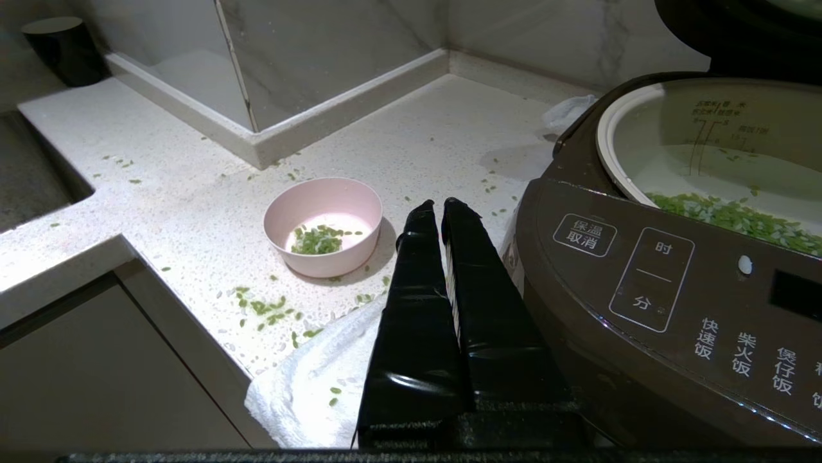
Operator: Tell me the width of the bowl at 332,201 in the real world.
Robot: 0.116 m
